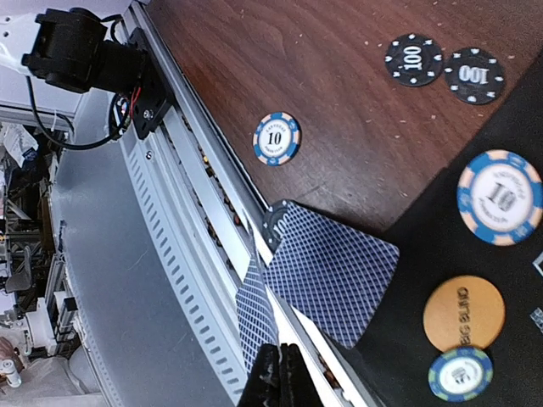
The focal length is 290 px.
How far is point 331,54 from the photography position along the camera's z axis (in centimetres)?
18.5

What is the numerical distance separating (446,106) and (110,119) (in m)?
0.427

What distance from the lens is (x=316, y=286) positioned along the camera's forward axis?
162 millimetres

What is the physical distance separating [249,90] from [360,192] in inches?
4.93

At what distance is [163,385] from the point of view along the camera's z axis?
0.954 ft

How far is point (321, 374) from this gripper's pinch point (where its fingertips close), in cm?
12.0

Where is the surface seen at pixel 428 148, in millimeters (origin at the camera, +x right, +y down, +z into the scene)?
(89, -31, 150)

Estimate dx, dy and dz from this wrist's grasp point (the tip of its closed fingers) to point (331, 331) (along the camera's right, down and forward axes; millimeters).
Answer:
(29, 17, 55)

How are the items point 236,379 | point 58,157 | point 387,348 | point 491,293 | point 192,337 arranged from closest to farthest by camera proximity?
point 491,293
point 387,348
point 236,379
point 192,337
point 58,157

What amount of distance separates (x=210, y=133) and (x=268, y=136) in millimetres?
70

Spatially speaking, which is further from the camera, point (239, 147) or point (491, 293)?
point (239, 147)

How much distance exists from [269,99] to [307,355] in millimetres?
195

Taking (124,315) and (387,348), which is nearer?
(387,348)

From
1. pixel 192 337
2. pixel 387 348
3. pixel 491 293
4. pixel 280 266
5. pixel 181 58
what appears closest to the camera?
pixel 491 293

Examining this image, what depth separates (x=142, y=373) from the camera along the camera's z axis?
0.321m

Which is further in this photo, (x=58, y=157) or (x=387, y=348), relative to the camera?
(x=58, y=157)

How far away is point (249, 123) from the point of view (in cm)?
22.5

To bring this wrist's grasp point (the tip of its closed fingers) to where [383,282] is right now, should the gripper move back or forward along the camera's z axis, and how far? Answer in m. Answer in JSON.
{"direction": "forward", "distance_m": 0.046}

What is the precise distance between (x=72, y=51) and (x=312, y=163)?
266mm

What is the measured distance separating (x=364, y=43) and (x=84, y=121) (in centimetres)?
51.7

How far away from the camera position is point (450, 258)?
136mm

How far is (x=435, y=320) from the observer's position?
0.136 m

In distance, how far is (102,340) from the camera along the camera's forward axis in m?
0.401

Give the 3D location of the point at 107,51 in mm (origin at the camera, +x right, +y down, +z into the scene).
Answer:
(-193, -173, 261)

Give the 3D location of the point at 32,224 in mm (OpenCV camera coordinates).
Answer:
(-2549, 238, 2272)

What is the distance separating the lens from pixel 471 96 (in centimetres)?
13.3

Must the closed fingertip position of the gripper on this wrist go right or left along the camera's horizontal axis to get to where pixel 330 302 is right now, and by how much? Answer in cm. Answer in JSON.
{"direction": "right", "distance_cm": 2.9}
